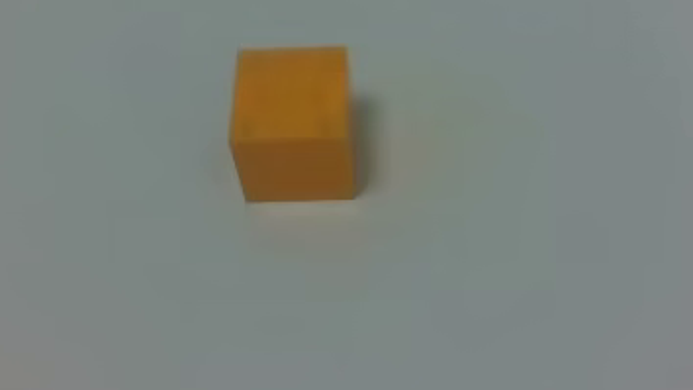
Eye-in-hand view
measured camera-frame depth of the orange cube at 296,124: 40 centimetres.
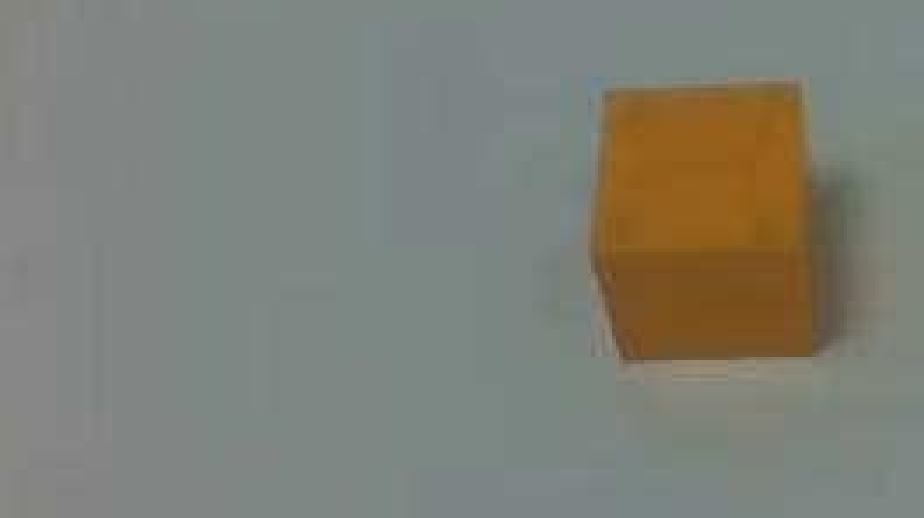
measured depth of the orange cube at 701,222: 40 centimetres.
